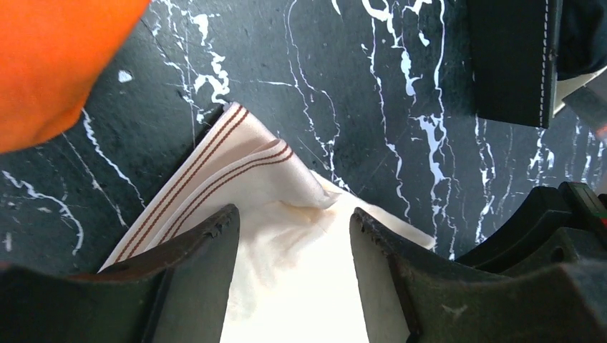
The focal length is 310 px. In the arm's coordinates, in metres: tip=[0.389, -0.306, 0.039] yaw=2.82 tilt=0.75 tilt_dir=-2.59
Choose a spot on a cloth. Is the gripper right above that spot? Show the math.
Cloth: pixel (293, 299)
Spot straight below the gripper: (276, 198)
Offset right in the image ≈ 0.011 m
Offset up in the image ≈ -0.070 m
Image right, in the arm's axes = (cos(yaw), sin(yaw)) = (cos(2.82), sin(2.82)) = (-0.949, 0.316)
Image up, in the arm's axes = (-sin(yaw), cos(yaw)) = (-0.316, -0.949)
Move = offset right * image right + offset up * image up = 0.011 * (-0.949, 0.316) + (-0.070) * (-0.316, -0.949) = (0.012, 0.070) m
New position = tip + move = (0.389, -0.306) + (0.012, 0.070) = (0.401, -0.236) m
Length of the move = sqrt(0.012^2 + 0.070^2) = 0.071 m
Lined up (within 0.02 m)? 0.071 >= 0.02, so no
